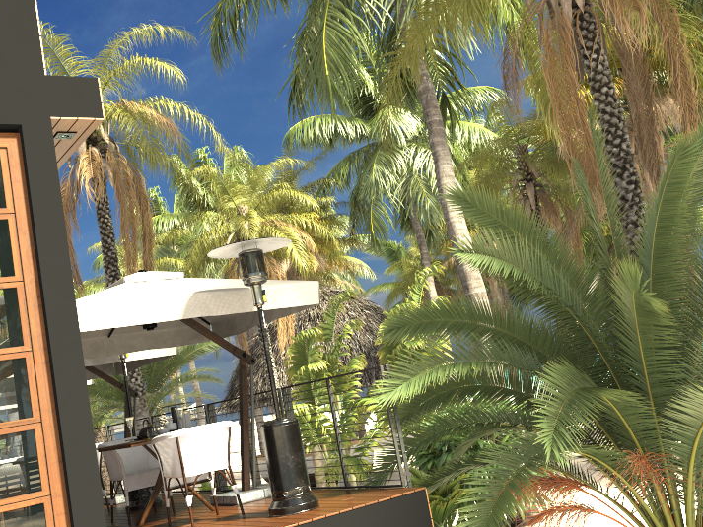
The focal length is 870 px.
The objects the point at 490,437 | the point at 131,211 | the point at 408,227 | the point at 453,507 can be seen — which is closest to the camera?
the point at 453,507

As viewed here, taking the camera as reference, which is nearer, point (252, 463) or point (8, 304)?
point (8, 304)

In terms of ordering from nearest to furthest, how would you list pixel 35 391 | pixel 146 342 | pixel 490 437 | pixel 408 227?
1. pixel 35 391
2. pixel 146 342
3. pixel 490 437
4. pixel 408 227

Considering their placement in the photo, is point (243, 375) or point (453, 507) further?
point (453, 507)

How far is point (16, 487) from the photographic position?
209 inches

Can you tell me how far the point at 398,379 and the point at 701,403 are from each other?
2332 mm

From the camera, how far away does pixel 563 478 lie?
807 centimetres

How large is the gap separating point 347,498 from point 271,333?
19.8 metres

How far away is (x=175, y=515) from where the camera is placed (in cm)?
825

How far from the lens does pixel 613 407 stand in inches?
279

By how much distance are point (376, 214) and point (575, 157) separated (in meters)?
22.3

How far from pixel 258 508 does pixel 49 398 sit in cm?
262

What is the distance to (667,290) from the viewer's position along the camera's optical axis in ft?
24.4

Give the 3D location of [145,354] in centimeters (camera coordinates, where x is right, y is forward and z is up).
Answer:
(-247, 1050, -109)

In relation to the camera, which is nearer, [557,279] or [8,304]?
[8,304]

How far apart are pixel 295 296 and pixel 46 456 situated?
294cm

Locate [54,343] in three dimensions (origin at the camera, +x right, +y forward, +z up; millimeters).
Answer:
(-1874, 5537, -503)

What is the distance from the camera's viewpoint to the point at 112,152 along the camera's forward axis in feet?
72.5

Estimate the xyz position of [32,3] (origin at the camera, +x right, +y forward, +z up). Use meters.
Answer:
(-2.18, 5.95, 1.78)

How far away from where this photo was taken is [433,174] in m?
31.0

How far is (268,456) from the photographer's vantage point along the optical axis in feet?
22.5

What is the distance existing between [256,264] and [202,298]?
63 cm

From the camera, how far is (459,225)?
15336 mm
